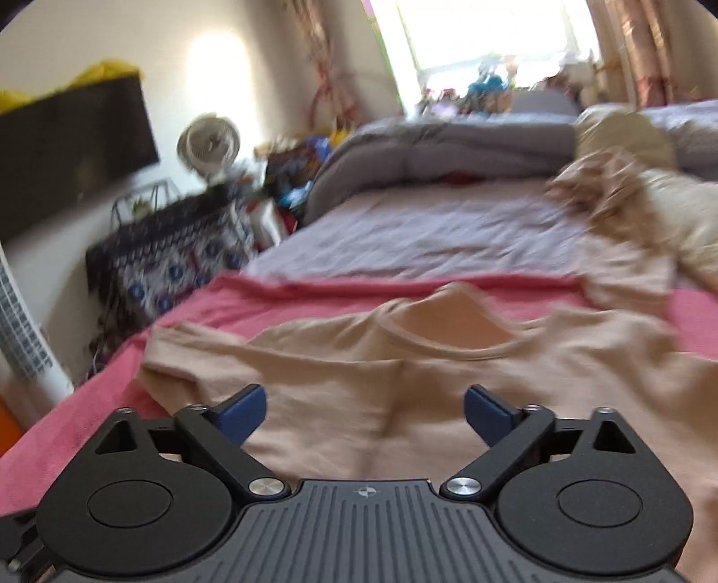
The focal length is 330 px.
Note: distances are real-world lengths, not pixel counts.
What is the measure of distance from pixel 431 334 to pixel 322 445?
0.103 meters

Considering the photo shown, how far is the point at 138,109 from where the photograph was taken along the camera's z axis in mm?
1048

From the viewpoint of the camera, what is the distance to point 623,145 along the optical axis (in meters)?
0.491

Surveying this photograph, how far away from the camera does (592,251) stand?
0.326 m

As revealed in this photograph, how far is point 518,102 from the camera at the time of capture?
49.08 inches

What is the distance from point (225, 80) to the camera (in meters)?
1.554

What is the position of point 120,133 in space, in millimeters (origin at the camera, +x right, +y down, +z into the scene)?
(-1072, -769, 1009)

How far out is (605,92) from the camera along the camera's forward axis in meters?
1.313

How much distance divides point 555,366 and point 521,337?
0.035 m

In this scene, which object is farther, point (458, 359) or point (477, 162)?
point (477, 162)

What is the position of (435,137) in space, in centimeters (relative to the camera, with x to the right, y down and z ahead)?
(17.3, -43.2, 75.1)

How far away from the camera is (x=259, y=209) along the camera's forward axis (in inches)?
61.57

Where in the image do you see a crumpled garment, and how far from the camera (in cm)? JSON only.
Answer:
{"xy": [601, 197], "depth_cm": 40.1}

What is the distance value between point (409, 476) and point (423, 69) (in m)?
3.071

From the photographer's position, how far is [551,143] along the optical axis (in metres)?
0.629

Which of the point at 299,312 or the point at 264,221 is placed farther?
the point at 264,221

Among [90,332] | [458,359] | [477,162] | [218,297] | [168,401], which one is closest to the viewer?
[458,359]

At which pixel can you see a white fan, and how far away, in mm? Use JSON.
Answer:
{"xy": [207, 142], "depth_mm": 1110}

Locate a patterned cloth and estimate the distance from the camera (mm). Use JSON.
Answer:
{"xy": [173, 265], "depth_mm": 1184}

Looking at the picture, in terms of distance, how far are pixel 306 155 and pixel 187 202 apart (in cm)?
79.2
